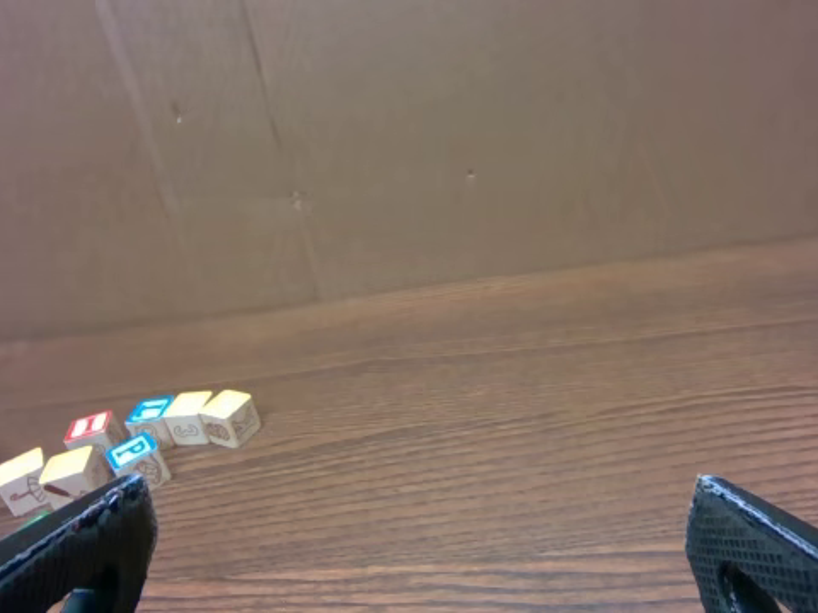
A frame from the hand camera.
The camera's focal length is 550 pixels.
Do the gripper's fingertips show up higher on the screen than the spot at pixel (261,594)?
Yes.
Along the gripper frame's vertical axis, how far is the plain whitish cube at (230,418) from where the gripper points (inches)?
Down 7.0 inches.
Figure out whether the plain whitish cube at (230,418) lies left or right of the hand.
Left.
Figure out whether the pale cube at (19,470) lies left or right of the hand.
Left.
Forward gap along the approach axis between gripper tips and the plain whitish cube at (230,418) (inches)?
Approximately 10.5 inches.
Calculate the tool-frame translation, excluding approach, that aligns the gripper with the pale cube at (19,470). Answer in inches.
Left 11.3 inches, then down 7.9 inches.
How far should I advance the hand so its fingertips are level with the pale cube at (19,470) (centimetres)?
Approximately 23.3 centimetres.
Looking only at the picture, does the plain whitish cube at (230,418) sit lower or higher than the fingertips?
Higher.
